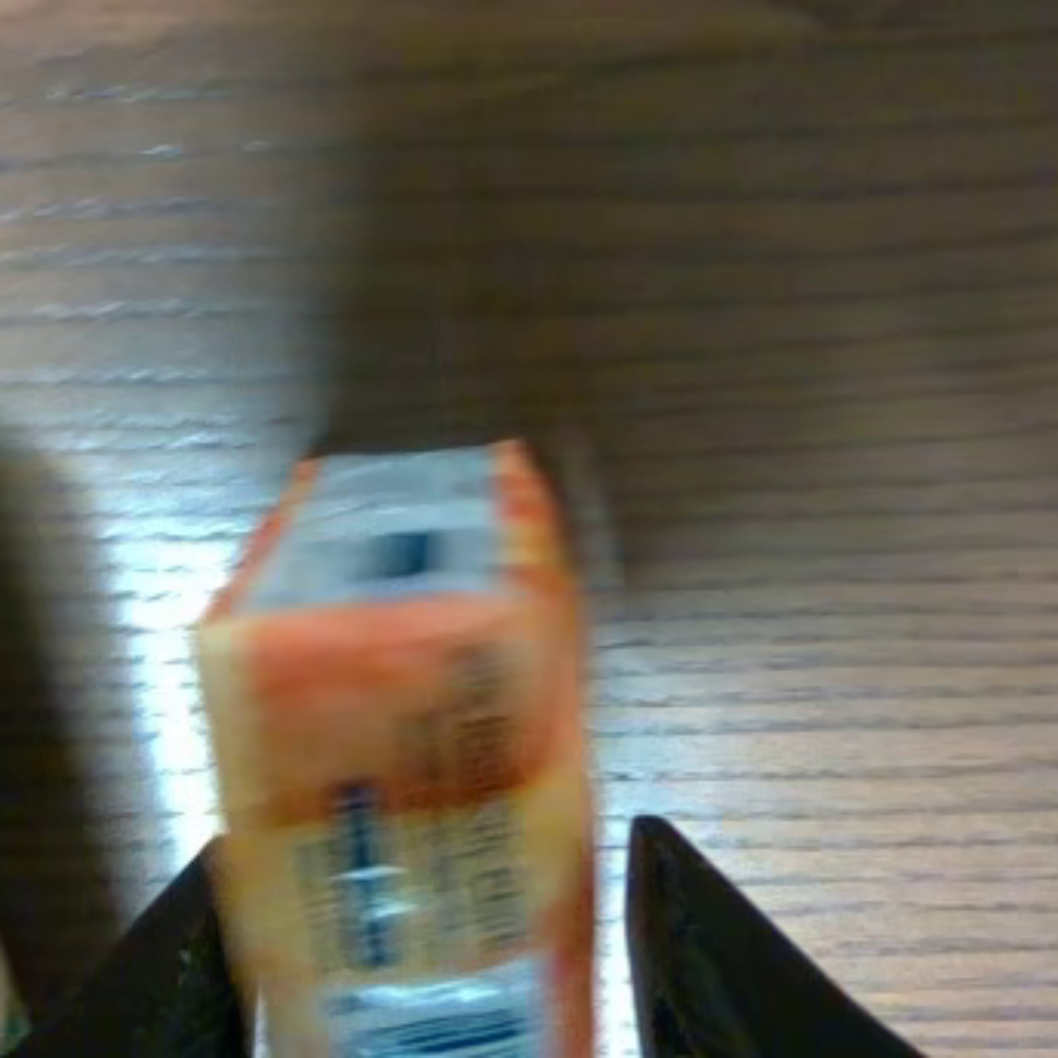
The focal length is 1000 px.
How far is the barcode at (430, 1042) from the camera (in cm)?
7.8
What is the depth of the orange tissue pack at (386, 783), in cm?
7.7
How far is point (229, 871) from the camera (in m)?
0.077
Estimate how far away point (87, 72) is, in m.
0.101
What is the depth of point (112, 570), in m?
0.117
